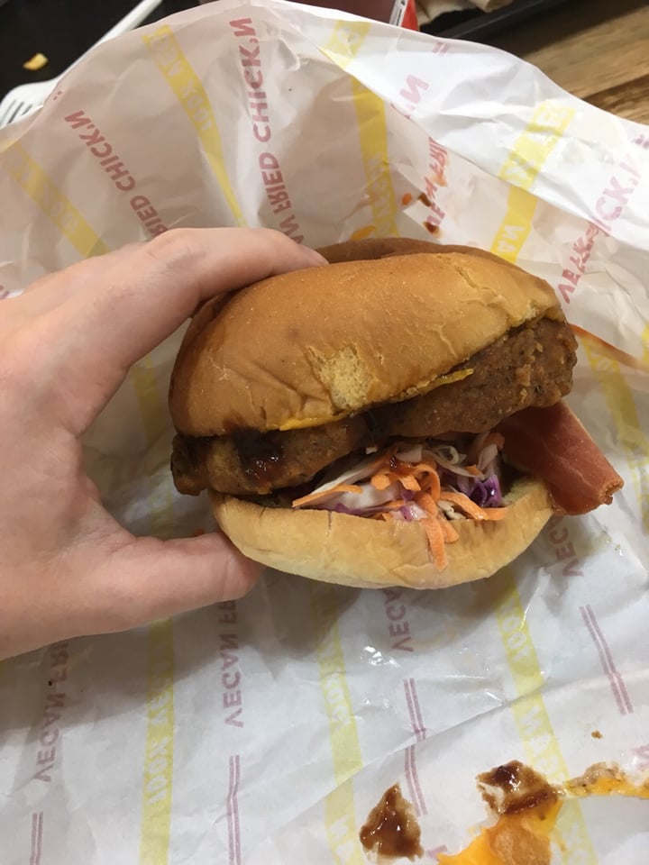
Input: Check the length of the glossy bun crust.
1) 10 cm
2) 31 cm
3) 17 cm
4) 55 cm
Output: 1
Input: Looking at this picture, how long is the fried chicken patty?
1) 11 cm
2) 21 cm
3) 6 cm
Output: 1
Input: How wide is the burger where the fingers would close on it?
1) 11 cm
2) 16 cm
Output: 1
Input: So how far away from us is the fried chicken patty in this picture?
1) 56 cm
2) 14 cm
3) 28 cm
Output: 3
